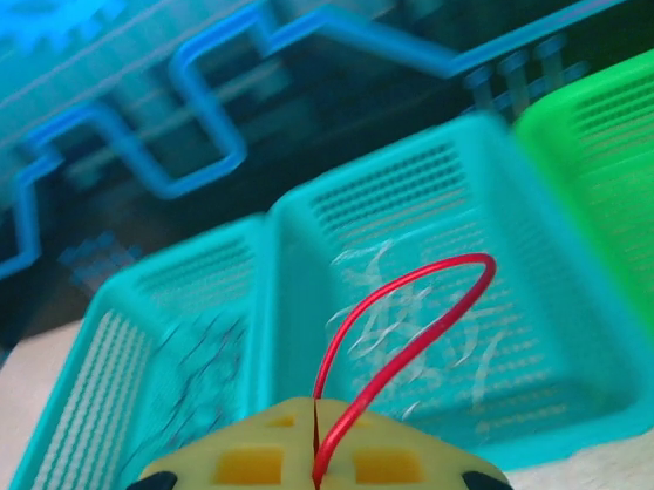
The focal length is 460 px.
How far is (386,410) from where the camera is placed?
41.4 cm

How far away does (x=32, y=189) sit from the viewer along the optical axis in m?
0.590

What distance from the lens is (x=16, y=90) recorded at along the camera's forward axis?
1.648 feet

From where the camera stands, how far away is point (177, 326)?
24.69 inches

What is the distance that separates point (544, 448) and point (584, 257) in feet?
0.443

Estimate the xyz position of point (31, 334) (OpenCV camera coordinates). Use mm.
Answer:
(-533, 162, 799)

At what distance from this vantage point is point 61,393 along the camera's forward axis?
1.577 ft

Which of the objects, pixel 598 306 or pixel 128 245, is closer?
pixel 598 306

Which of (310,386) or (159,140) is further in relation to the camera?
(159,140)

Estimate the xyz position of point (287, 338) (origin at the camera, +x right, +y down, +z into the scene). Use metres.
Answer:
(-0.036, 0.084, 0.414)

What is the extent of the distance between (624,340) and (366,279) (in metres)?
0.296

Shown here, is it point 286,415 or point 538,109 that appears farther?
point 538,109

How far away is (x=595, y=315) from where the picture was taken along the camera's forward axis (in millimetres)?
298

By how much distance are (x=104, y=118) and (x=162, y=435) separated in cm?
37.1

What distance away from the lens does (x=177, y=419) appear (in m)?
0.514

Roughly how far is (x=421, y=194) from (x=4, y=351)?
0.817m

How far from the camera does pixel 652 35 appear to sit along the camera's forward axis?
47.4 cm
